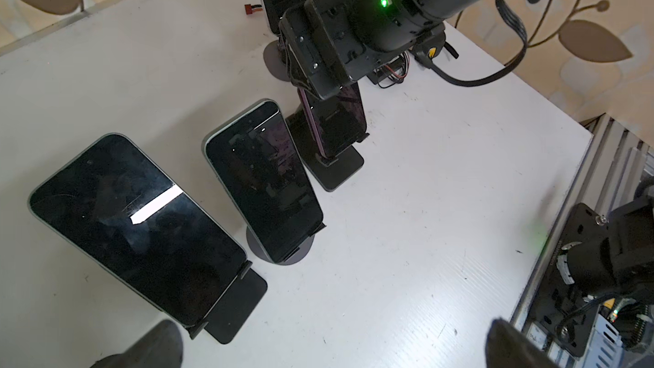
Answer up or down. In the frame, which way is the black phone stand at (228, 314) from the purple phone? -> Down
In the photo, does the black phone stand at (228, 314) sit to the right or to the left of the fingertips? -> Left
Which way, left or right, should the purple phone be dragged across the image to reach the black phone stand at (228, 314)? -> Left
